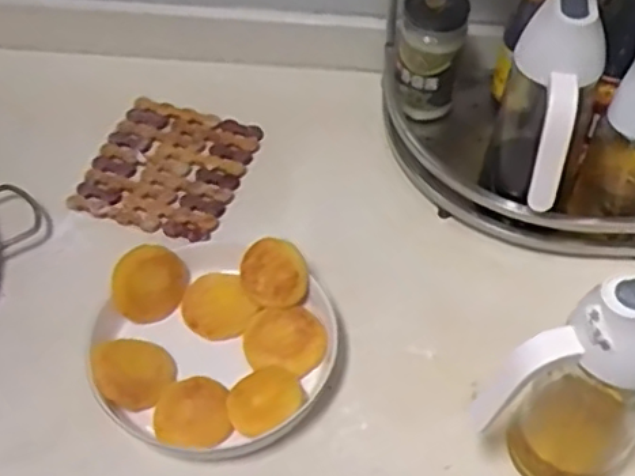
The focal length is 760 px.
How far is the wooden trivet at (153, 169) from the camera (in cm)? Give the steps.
Edge pixels: (98, 150), (236, 192)
True span ≈ 13.7 cm
Span in the image = √((236 - 98)² + (192 - 150)²) = 144 px
Distance from the camera = focal length × true span / span in the image = 760 × 13.7 / 144 = 72.3 cm
